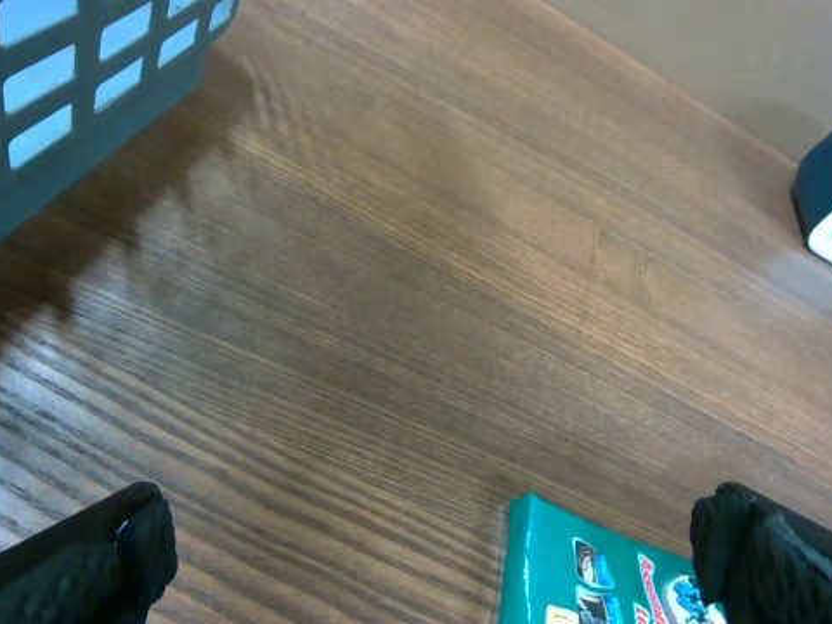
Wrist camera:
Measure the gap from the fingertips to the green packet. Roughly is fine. Right now, the green packet is 0.14 m from the gripper tips.
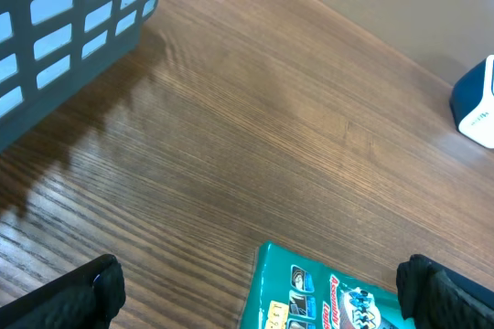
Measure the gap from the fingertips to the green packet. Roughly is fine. Right now, the green packet is 0.12 m from the gripper tips.
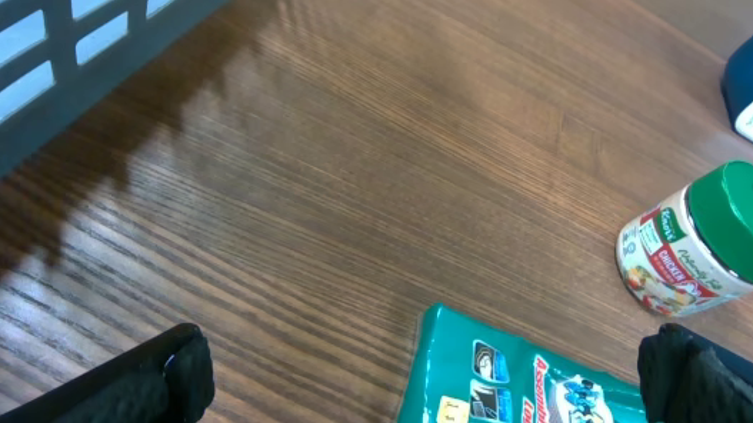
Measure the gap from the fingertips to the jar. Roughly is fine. Right now, the jar is 0.20 m from the gripper tips.
